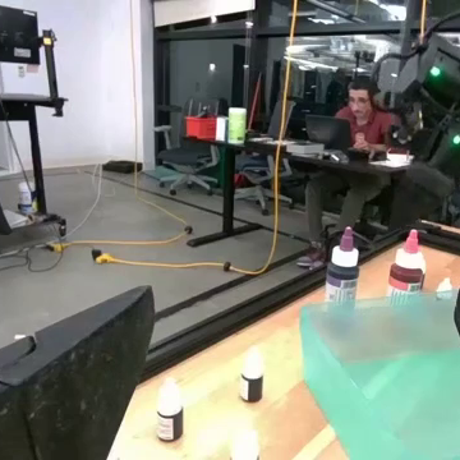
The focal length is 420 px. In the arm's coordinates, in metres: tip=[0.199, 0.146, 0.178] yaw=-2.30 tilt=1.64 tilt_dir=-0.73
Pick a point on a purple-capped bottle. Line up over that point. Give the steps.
Purple-capped bottle: pixel (343, 270)
Going straight down, the gripper lands: below the image
Offset right in the image ≈ 0.077 m
Offset up in the image ≈ 0.315 m
Image right, in the arm's axes = (cos(yaw), sin(yaw)) = (cos(-2.30), sin(-2.30)) = (-0.666, -0.746)
Image up, in the arm's axes = (-sin(yaw), cos(yaw)) = (0.746, -0.666)
Move = offset right * image right + offset up * image up = 0.077 * (-0.666, -0.746) + 0.315 * (0.746, -0.666) = (0.184, -0.267) m
Target = tip + move = (0.199, 0.146) + (0.184, -0.267) = (0.383, -0.121) m
Distance to move = sqrt(0.184^2 + (-0.267)^2) = 0.324 m
Lined up before the move (within 0.02 m)? 0.324 >= 0.02, so no
